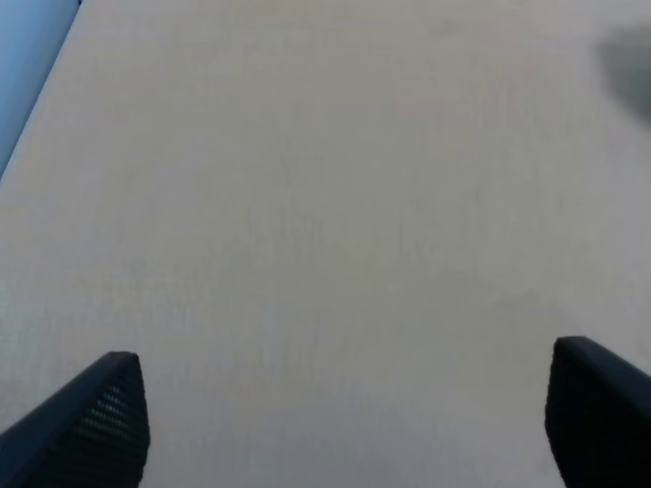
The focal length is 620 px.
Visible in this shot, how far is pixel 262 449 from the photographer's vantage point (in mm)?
347

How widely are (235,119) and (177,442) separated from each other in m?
0.25

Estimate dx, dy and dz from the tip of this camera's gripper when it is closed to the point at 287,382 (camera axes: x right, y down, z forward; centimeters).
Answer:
(-2.8, 5.4, 24.9)

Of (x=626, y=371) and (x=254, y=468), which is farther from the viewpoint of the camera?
(x=254, y=468)

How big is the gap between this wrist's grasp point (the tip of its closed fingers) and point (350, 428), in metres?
0.25

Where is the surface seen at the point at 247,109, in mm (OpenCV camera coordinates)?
(-64, -108, 493)

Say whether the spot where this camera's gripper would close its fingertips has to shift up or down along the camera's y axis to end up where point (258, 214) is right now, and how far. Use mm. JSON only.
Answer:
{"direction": "up", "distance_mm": 50}

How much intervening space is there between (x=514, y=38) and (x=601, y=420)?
493 millimetres

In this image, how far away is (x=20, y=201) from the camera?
441 mm

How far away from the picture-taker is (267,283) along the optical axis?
15.98 inches

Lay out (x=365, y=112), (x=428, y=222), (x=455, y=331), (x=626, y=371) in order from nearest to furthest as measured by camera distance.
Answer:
(x=626, y=371) < (x=455, y=331) < (x=428, y=222) < (x=365, y=112)

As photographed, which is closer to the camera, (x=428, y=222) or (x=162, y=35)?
(x=428, y=222)

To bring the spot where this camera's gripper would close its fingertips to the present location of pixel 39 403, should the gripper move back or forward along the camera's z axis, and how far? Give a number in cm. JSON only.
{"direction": "back", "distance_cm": 1.9}

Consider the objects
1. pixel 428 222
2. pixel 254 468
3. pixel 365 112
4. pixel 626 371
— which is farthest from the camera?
pixel 365 112

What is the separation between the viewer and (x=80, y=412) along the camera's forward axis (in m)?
0.11

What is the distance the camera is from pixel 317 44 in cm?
53.6

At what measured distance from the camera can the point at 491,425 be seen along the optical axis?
0.36 meters

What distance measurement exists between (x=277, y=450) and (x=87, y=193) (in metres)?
0.23

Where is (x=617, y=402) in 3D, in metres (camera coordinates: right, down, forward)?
(0.050, 0.027, 0.109)

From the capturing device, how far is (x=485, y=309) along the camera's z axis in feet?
1.30

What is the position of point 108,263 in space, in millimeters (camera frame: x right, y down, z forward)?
(-146, 12, 413)

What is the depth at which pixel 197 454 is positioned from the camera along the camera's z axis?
345 millimetres

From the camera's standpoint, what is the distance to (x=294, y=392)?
365 mm

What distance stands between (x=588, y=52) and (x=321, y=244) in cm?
30.1

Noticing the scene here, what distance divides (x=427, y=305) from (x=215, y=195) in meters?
0.17

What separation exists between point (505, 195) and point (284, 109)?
0.601ft

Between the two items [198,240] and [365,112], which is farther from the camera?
[365,112]
